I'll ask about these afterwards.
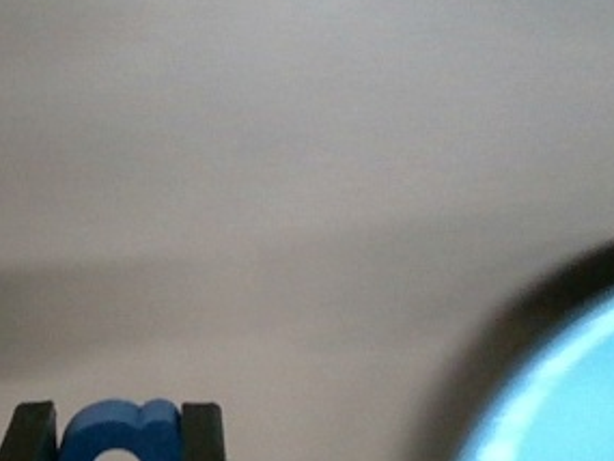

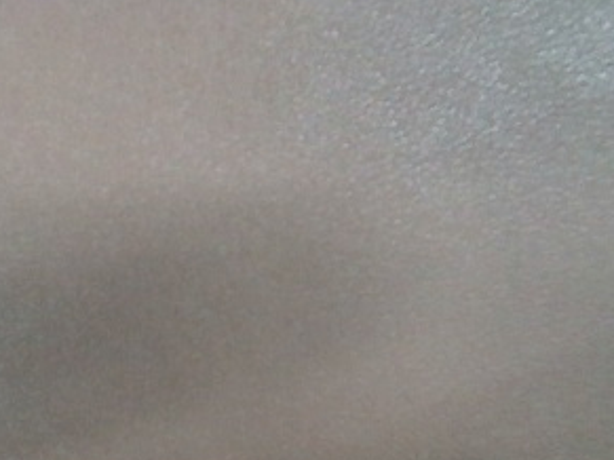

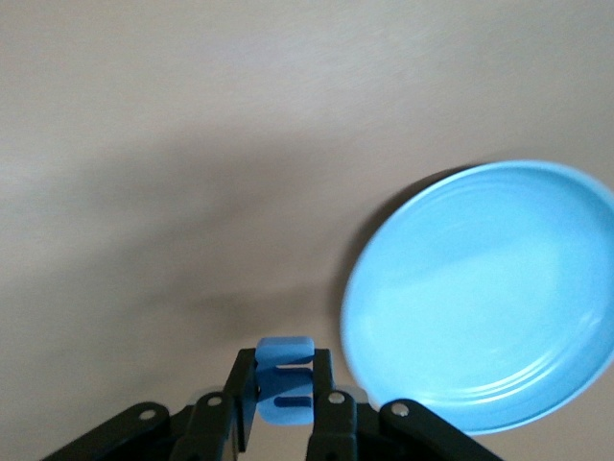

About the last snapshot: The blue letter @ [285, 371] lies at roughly 14.6 centimeters from the camera.
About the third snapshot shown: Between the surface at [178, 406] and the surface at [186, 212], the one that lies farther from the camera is the surface at [178, 406].
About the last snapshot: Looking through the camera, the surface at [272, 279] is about 24.9 centimeters away.
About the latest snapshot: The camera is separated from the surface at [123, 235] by 23.3 centimeters.
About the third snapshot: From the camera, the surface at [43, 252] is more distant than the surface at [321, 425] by 13.1 centimeters.
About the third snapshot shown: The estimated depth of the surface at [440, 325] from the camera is 26.0 centimeters.
